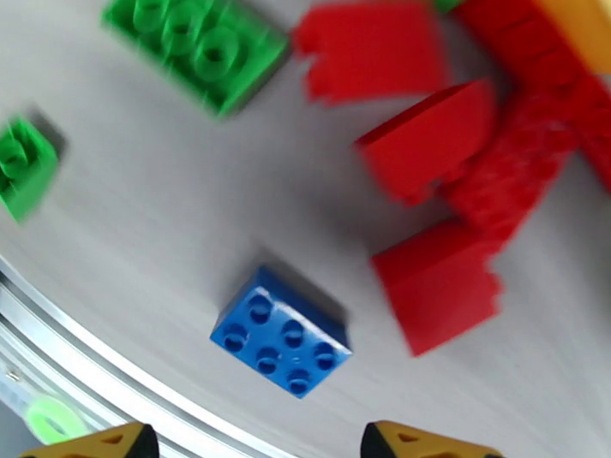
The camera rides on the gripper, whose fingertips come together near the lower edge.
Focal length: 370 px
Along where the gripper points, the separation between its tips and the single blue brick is 0.048 metres.
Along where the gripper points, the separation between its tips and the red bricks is 0.042 metres.
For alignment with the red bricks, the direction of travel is right.
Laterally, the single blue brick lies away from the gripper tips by 0.003 metres to the right.
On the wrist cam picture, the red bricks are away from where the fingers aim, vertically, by 0.065 metres up.
